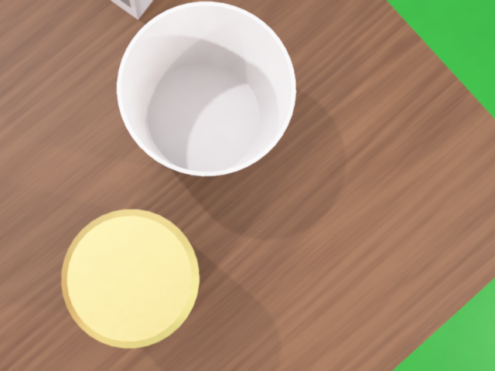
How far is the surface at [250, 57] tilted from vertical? ~8 degrees
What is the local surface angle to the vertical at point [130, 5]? ~0 degrees
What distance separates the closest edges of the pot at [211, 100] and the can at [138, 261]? ~0.029 metres
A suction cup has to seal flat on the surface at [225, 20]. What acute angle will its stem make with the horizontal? ~7 degrees
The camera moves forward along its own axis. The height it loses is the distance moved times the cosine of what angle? ~8 degrees
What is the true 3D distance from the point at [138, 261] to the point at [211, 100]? ~0.162 metres
